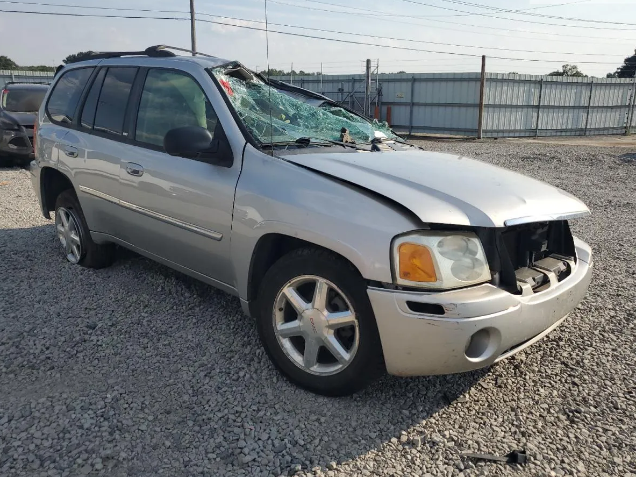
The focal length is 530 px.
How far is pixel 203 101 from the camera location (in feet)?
11.0

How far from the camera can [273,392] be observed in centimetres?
288

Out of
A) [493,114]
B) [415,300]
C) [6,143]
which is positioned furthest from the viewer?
[493,114]

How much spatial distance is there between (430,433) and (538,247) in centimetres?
117

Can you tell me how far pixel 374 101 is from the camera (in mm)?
22957

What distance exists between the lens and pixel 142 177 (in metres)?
3.61

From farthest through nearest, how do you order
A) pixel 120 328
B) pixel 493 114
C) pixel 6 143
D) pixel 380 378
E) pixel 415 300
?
pixel 493 114, pixel 6 143, pixel 120 328, pixel 380 378, pixel 415 300

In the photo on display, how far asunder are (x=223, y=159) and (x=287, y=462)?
1.69m

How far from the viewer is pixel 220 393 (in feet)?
9.39

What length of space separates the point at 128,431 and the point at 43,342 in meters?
1.25

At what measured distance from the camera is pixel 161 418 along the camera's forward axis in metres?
2.64

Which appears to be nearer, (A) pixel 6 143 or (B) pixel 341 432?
(B) pixel 341 432

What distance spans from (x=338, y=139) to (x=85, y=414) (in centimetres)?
222

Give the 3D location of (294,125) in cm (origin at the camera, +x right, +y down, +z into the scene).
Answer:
(-16, -76, 353)

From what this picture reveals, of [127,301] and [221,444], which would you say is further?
[127,301]

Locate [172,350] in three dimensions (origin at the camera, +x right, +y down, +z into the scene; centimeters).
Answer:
(-92, 71, 332)

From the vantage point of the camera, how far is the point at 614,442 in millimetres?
2512

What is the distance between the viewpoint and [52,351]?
3.28m

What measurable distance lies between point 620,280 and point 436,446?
302 centimetres

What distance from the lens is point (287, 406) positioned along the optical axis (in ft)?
9.03

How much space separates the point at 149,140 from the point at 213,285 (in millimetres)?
1141

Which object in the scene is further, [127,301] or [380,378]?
[127,301]

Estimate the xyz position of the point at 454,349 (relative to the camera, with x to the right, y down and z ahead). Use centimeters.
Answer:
(62, 50, 240)
